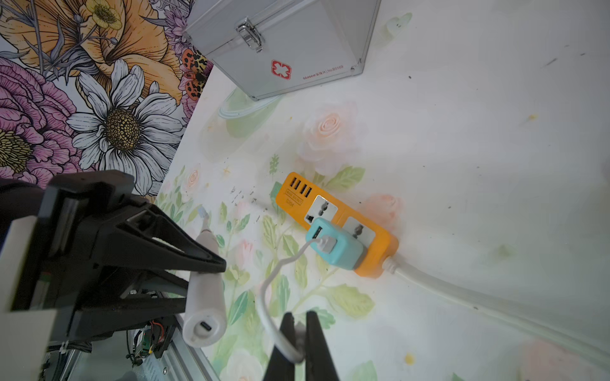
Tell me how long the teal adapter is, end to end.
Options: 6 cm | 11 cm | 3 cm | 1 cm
6 cm
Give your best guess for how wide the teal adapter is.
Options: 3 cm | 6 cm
3 cm
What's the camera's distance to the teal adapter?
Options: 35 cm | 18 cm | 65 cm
18 cm
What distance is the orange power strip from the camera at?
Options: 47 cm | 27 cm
27 cm
